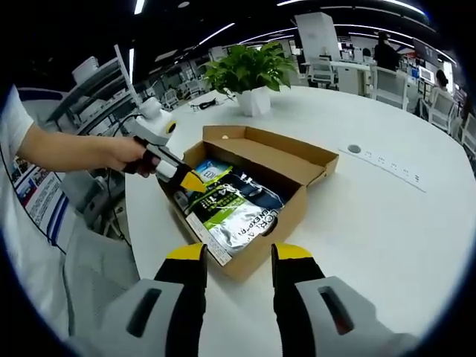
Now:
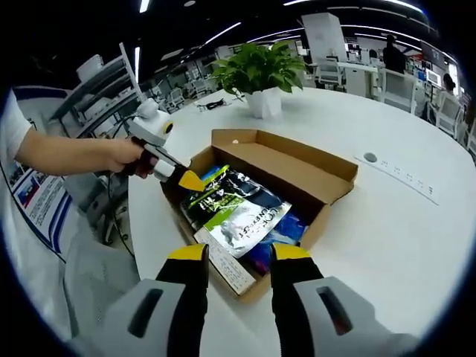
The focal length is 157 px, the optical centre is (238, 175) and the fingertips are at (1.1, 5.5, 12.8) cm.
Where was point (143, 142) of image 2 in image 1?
[145, 142]
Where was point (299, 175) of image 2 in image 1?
[281, 163]
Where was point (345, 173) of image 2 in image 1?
[324, 161]
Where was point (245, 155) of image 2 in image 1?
[233, 149]
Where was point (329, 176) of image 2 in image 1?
[310, 165]
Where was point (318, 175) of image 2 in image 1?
[300, 163]
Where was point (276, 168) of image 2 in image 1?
[260, 158]
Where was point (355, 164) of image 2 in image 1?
[336, 153]
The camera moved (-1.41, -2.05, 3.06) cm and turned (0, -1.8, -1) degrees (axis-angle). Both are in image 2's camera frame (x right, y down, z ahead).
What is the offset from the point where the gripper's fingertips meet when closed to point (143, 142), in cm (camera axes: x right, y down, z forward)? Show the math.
Same point in image 1: (145, 142)
Lens distortion: too large to triangulate
Depth by eye ≈ 23.9 cm
Right of the camera ≈ -17.2 cm
Down from the camera ≈ -6.0 cm
From the fingertips = (right, down, depth) − fingertips = (-17.2, -6.0, 23.9) − (1.1, 5.5, 12.8) = (-18.3, -11.5, 11.1) cm
If I closed now, would that point be between the fingertips? no
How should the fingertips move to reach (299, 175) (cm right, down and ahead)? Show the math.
Same point in image 1: (281, 163)
Lens distortion: too large to triangulate
Depth by eye ≈ 25.6 cm
Right of the camera ≈ 10.4 cm
Down from the camera ≈ -0.1 cm
From the fingertips = (right, down, depth) − fingertips = (10.4, -0.1, 25.6) − (1.1, 5.5, 12.8) = (9.3, -5.6, 12.8) cm
If I closed now, would that point be between the fingertips? no
